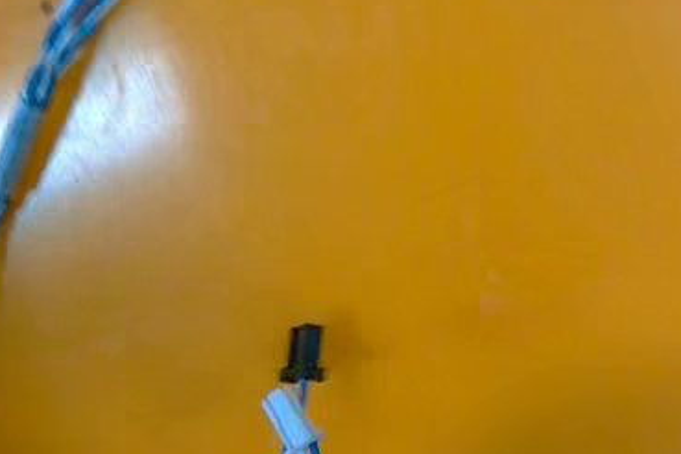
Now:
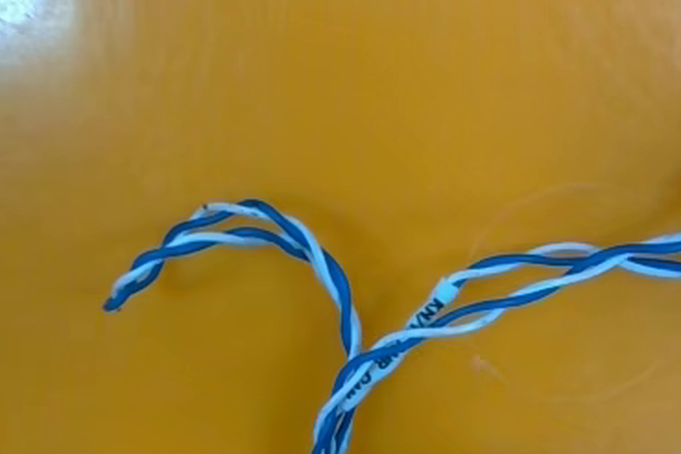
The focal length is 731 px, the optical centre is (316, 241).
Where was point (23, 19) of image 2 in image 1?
[104, 124]
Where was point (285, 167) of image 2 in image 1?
[304, 182]
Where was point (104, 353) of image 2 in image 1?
[207, 351]
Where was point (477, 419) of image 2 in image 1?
[502, 349]
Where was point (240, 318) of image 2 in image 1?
[299, 304]
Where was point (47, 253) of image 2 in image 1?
[152, 284]
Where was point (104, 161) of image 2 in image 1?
[177, 208]
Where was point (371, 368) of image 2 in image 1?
moved
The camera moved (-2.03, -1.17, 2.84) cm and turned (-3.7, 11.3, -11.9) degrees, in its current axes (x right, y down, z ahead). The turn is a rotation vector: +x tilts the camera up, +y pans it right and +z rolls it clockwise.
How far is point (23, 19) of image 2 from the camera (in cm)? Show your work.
Match in image 1: (104, 124)
Lens distortion: small
Without the rotation = (104, 124) rotated by (3.7, -11.3, 11.9) degrees = (-30, 3)
Disparity in x = -30 - 23 = -53 px
Pixels from centre = -30 - 316 = -346 px
Depth = (focal length * move right - pixels from centre * move ahead) / disparity = (731 * (-2.03) - (-346) * 2.84) / (-53) = (-1483.93 - (-982.64)) / (-53) = -501.29 / (-53) = 9.5 cm
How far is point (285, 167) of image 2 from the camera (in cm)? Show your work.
Match in image 1: (304, 182)
Lens distortion: small
Without the rotation = (304, 182) rotated by (3.7, -11.3, 11.9) degrees = (176, 116)
Disparity in x = 176 - 285 = -109 px
Pixels from centre = 176 - 316 = -140 px
Depth = (focal length * move right - pixels from centre * move ahead) / disparity = (731 * (-2.03) - (-140) * 2.84) / (-109) = (-1483.93 - (-397.6)) / (-109) = -1086.33 / (-109) = 10.0 cm
